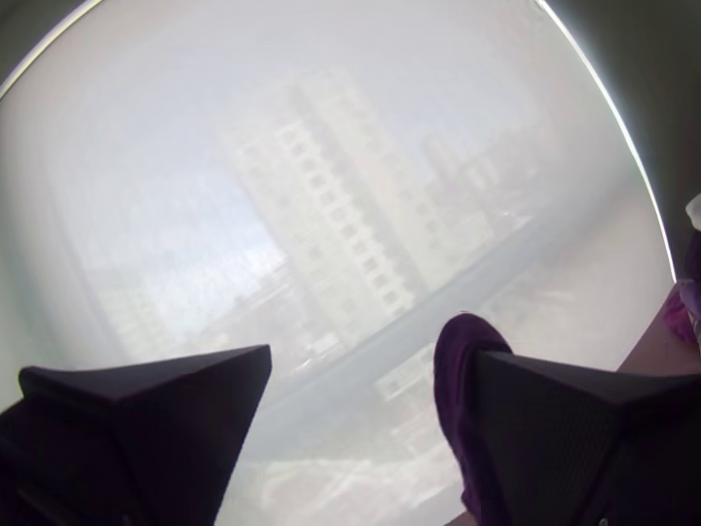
**What depth does the camera see the spot at pixel column 106, row 250 at?**
482 mm.

**What's the distance between the spot at pixel column 341, row 466 and the spot at pixel column 106, row 250?**
568 mm.

**Checking: how far is the spot at pixel column 471, row 304 from my camera right now?**
557 mm.

